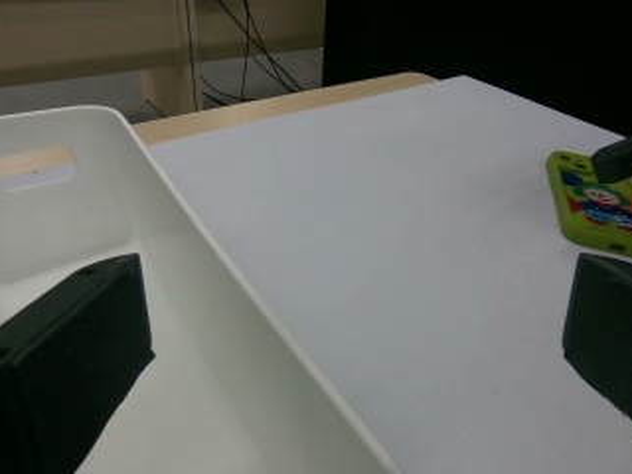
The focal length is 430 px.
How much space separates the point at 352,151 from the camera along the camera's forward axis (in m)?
0.44

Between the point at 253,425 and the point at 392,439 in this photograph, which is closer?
the point at 253,425

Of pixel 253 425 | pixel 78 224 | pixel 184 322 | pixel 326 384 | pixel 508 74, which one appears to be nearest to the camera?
pixel 326 384

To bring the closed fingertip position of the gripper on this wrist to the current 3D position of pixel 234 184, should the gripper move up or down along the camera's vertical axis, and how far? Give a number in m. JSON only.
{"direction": "up", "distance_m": 0.053}

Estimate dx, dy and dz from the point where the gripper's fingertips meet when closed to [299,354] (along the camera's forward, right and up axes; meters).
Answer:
(0.012, -0.016, -0.027)

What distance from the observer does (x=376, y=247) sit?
0.32 meters

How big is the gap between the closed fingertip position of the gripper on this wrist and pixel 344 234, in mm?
215

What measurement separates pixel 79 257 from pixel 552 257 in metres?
0.34

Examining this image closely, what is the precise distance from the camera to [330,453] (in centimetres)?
12.6

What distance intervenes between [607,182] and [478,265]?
0.12 meters

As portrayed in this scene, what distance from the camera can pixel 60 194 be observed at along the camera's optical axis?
0.850 feet

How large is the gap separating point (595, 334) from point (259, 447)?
0.493 ft

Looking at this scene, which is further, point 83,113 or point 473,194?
point 473,194

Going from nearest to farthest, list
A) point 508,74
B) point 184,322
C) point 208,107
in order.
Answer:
point 184,322
point 508,74
point 208,107

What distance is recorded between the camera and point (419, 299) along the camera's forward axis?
28.1cm

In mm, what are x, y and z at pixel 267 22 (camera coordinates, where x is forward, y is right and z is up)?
(1751, -197, 877)

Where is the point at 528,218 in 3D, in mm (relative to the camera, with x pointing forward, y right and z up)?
(370, 185, 16)

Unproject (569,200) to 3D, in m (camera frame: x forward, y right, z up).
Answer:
(0.373, 0.224, 0.032)

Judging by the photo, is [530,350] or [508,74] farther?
[508,74]

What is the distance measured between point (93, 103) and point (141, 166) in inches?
88.16

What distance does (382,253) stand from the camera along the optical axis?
0.31 meters

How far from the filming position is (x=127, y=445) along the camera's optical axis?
0.624 feet

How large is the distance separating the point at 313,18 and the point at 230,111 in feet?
5.01

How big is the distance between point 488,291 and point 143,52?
163.6 centimetres

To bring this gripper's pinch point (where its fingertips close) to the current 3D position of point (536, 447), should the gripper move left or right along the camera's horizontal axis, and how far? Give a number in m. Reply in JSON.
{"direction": "right", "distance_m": 0.097}

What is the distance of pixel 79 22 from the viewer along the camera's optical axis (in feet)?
4.61

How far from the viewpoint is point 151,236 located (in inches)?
9.85
